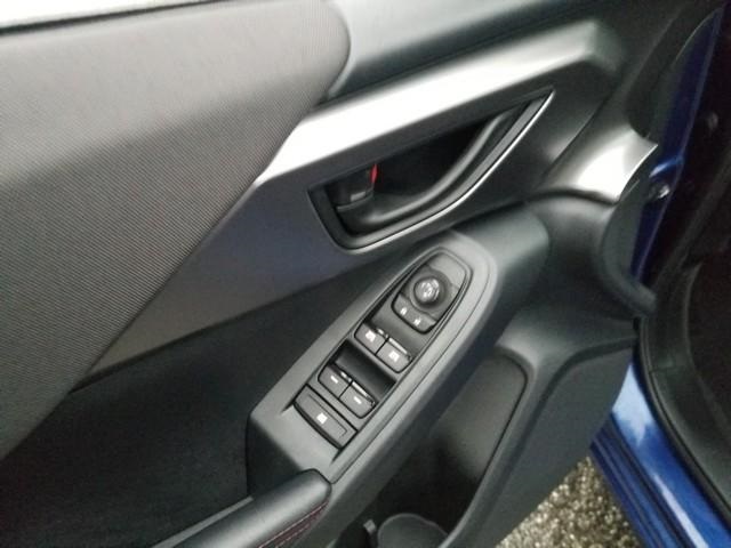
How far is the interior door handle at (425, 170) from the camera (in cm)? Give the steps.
Edges: (326, 197), (524, 110)
Real span ≈ 16.9 cm
Apparent span = √((524 - 326)² + (197 - 110)²) = 216 px
Focal length ≈ 550 px
Depth = focal length · real span / apparent span = 550 · 16.9 / 216 = 43.0 cm
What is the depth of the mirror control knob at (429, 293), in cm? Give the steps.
Edges: (427, 276), (427, 306)
Real span ≈ 2.4 cm
Apparent span = 306 - 276 = 30 px
Depth = focal length · real span / apparent span = 550 · 2.4 / 30 = 44.0 cm
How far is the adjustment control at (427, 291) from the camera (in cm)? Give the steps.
Edges: (428, 276), (428, 306)
Real span ≈ 2.4 cm
Apparent span = 306 - 276 = 30 px
Depth = focal length · real span / apparent span = 550 · 2.4 / 30 = 44.0 cm
